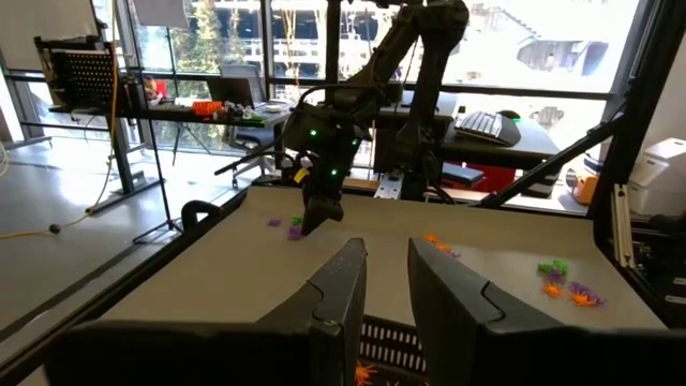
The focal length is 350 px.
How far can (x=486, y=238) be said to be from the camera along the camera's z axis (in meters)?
0.658

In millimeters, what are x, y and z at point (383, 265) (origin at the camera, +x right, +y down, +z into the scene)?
(60, 112, 563)

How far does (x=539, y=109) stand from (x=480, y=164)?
7.996 ft

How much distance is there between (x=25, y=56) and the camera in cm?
339.6

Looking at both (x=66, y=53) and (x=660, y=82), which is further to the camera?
(x=66, y=53)

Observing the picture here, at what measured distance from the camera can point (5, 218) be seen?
98.70 inches

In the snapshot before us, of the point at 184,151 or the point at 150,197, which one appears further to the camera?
the point at 184,151

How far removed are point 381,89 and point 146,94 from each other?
216.7cm

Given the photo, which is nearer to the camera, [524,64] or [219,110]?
[219,110]

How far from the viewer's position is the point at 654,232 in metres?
0.657

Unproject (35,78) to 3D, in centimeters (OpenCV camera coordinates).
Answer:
(-313.4, -118.7, 346.9)

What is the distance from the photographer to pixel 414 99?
668mm

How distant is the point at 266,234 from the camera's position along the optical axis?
0.642 metres

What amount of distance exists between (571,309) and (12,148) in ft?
17.499

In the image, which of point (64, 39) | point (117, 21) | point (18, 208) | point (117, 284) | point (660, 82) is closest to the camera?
point (117, 284)

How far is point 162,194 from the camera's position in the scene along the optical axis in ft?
9.680

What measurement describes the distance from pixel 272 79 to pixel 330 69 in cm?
252.3

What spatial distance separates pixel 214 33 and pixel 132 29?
0.724 m

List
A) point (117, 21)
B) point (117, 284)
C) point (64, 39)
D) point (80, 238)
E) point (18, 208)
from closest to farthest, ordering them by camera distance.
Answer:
point (117, 284) → point (64, 39) → point (80, 238) → point (18, 208) → point (117, 21)

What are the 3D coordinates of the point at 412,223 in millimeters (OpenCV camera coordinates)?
(132, 55, 698)

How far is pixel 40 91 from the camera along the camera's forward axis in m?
3.566

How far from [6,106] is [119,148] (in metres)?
1.961

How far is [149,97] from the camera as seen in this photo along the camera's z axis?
2.253 metres
